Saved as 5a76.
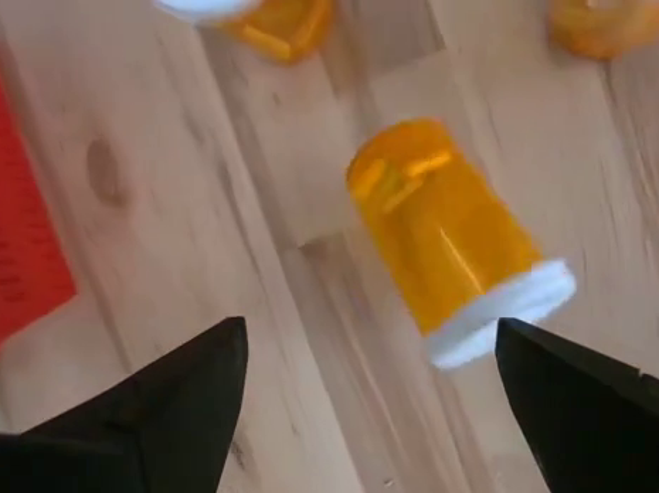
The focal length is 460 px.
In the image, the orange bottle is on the right.
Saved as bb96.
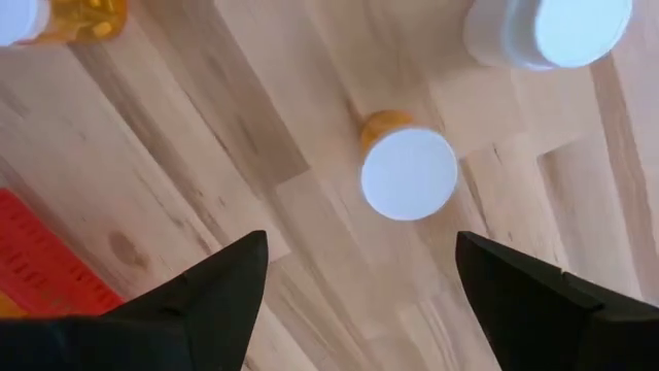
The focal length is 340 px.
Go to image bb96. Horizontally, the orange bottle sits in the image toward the left.
